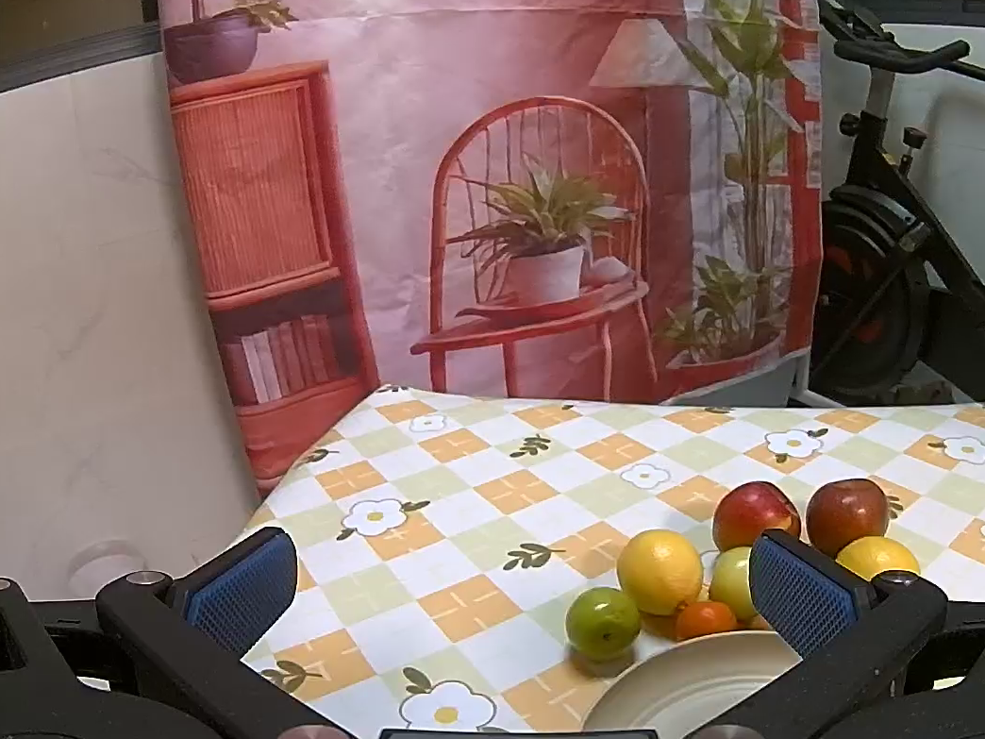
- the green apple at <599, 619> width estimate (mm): 45
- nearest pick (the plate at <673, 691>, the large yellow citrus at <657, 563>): plate
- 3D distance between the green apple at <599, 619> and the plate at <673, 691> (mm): 62
